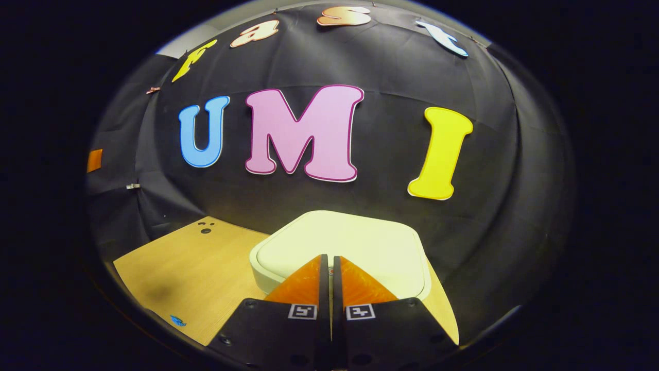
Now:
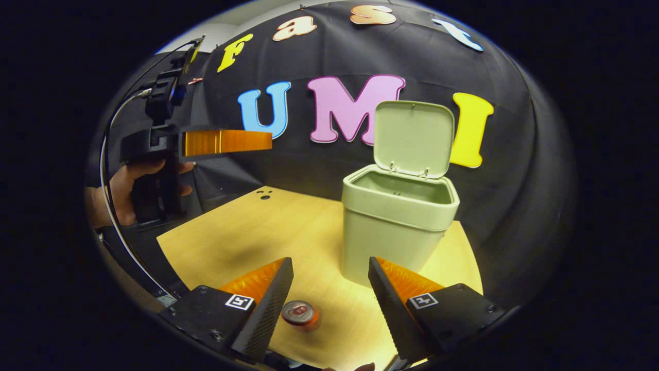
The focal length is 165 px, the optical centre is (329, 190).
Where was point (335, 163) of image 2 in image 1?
[277, 197]
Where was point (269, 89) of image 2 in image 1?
[207, 105]
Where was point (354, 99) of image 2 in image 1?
[297, 118]
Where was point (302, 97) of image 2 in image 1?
[240, 116]
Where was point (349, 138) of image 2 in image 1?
[289, 169]
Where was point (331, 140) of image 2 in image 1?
[269, 171]
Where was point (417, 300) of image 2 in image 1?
on the gripper
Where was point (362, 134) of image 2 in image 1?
[305, 164]
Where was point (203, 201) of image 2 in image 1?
[149, 227]
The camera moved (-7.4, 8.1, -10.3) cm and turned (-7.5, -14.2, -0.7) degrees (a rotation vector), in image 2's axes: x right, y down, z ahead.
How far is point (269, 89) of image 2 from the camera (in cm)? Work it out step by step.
In image 1: (207, 105)
Lens distortion: too large to triangulate
Depth ≈ 54.5 cm
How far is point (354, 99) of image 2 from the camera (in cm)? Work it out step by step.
In image 1: (297, 118)
Lens distortion: too large to triangulate
Depth ≈ 49.2 cm
